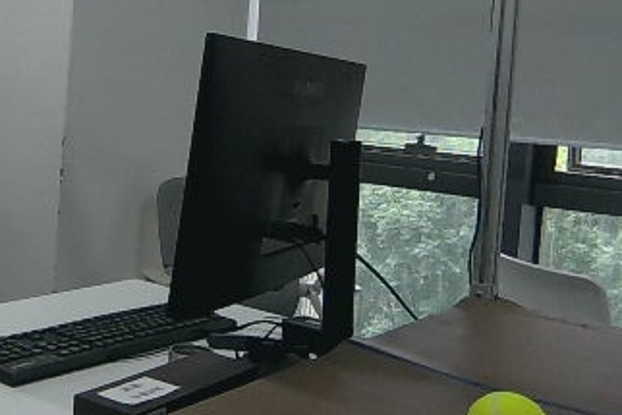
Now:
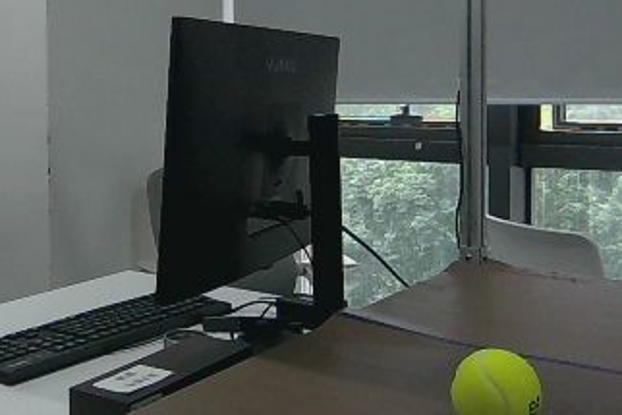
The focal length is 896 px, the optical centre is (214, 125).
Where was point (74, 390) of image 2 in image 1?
[79, 398]
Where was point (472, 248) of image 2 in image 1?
[483, 284]
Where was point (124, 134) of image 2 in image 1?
[139, 141]
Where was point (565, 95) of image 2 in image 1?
[584, 138]
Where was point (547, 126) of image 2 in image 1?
[563, 167]
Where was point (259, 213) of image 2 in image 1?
[275, 234]
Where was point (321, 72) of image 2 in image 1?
[346, 97]
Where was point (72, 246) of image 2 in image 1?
[79, 248]
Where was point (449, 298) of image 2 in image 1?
[459, 334]
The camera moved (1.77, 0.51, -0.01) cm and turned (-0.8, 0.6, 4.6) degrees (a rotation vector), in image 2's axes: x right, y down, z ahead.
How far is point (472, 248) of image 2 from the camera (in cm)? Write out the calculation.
In image 1: (483, 284)
Lens distortion: small
Without the rotation = (483, 284) rotated by (0.8, -0.6, -4.6) degrees = (484, 249)
Parallax in x = 484 - 472 = 12 px
Pixels from centre = 484 - 214 = 270 px
Depth = (focal length * move right - pixels from centre * move ahead) / parallax = (896 * 1.77 - 270 * (-0.01)) / 12 = (1585.92 - (-2.7)) / 12 = 1588.62 / 12 = 132.4 cm
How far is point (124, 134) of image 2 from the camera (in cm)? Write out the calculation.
In image 1: (139, 141)
Lens distortion: small
Without the rotation = (139, 141) rotated by (0.8, -0.6, -4.6) degrees = (131, 135)
Parallax in x = 131 - 124 = 7 px, too small to triangulate
Depth by eye ≈ 257.8 cm
